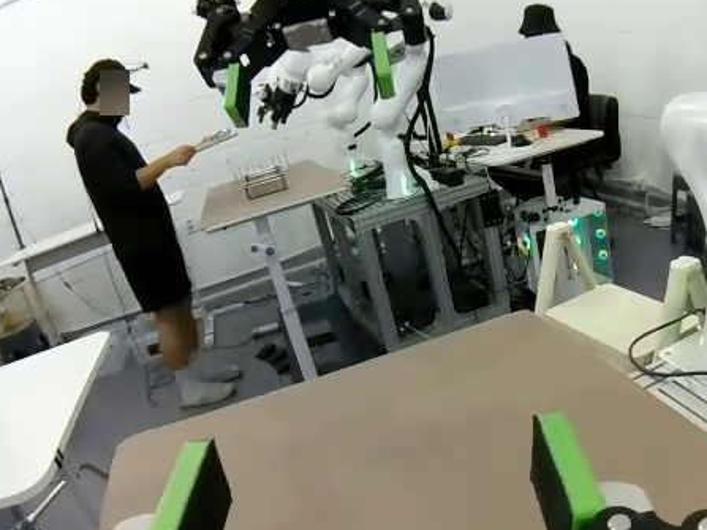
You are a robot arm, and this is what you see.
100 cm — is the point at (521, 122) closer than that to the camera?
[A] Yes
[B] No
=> [B] No
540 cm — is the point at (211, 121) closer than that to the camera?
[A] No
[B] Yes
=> [B] Yes
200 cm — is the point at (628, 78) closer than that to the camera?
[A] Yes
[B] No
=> [B] No
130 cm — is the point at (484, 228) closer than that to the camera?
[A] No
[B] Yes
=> [A] No
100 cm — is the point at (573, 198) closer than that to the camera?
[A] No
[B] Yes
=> [A] No
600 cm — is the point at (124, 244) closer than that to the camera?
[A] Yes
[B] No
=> [A] Yes
